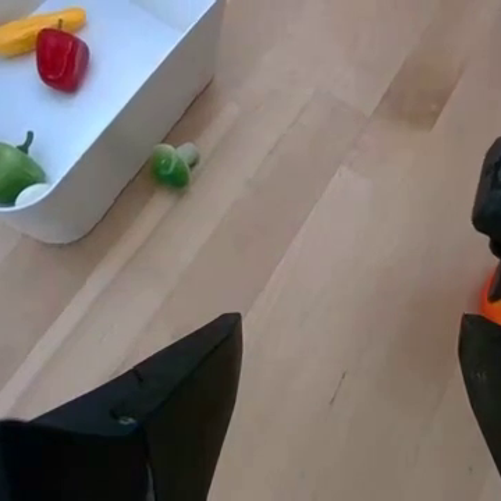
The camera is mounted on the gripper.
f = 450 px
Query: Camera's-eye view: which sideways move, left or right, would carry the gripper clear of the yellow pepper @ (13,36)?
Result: right
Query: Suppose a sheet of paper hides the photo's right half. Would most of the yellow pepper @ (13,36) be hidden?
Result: no
